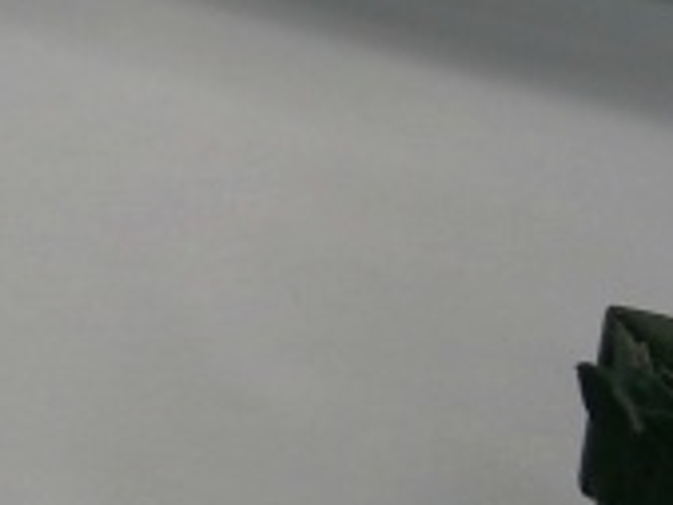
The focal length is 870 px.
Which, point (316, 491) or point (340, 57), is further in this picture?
point (340, 57)

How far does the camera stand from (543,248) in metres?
0.21

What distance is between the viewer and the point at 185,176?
0.24 metres

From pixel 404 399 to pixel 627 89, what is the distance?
0.10 m

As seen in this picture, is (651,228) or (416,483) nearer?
(416,483)

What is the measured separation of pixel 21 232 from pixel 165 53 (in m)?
0.08

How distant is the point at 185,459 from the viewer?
7.34 inches

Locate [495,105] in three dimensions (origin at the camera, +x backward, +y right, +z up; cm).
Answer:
(-24.0, 4.0, 3.8)

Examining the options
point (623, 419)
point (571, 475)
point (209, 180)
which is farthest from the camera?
point (209, 180)

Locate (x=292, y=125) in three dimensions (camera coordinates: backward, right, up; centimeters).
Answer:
(-24.5, -1.3, 3.5)

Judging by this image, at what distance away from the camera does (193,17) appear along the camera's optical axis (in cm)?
28.1

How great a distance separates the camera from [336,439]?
18.6 cm

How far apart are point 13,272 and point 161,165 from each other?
0.05 metres

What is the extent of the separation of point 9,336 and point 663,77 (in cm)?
17.9

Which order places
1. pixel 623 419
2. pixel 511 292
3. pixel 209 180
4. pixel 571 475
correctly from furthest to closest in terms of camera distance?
pixel 209 180 > pixel 511 292 > pixel 571 475 > pixel 623 419

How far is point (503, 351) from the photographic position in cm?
19.5

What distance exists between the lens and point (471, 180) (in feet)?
0.74

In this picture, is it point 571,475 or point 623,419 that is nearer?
point 623,419

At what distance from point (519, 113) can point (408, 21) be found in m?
0.05

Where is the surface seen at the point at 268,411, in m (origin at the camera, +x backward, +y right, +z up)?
(-0.192, -0.015, -0.036)

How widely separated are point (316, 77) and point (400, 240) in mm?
65

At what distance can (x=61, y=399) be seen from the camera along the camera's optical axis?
0.20 m

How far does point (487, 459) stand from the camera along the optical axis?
18.0 centimetres
